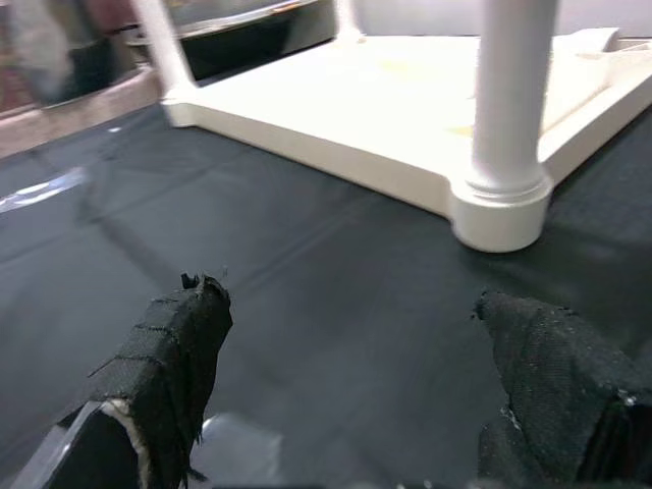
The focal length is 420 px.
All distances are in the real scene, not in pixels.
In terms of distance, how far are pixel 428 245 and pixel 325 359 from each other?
0.100 m

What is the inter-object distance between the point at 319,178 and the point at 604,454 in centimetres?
31.0

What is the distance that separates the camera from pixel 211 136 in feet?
1.640

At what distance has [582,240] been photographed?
23.2 cm

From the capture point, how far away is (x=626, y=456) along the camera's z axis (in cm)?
6.0

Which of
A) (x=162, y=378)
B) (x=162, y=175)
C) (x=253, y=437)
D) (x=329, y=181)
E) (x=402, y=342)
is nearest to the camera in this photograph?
(x=162, y=378)

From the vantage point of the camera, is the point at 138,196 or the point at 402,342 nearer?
the point at 402,342

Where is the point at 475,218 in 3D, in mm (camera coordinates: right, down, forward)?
(80, -13, 231)

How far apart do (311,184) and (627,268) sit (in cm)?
22.5

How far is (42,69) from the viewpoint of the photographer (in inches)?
32.80

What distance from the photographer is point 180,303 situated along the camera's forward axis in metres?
0.085

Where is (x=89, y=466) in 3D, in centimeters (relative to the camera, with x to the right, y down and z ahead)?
(-3.2, 3.0, 5.5)

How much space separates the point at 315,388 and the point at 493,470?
0.111 meters

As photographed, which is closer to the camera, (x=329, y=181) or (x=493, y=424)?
(x=493, y=424)

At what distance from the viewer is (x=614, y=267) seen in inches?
8.29

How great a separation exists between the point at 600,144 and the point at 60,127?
95.6cm

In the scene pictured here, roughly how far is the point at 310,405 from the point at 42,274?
0.244 meters

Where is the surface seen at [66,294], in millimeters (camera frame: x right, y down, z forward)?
(-177, 35, 280)

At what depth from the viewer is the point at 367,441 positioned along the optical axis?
6.38 inches

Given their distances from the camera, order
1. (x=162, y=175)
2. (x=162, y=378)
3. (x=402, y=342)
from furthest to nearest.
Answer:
(x=162, y=175) > (x=402, y=342) > (x=162, y=378)

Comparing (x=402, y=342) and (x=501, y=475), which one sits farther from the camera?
(x=402, y=342)

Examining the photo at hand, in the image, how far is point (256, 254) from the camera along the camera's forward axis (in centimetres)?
28.1

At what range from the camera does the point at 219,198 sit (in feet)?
1.181
